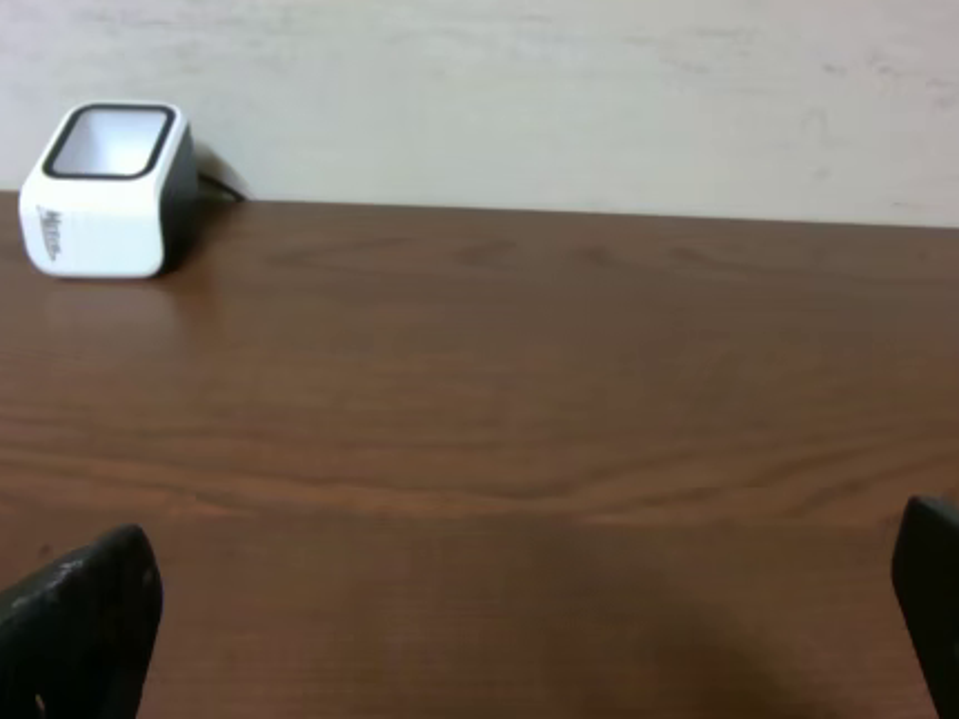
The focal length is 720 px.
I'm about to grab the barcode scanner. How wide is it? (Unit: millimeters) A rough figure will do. 108 millimeters
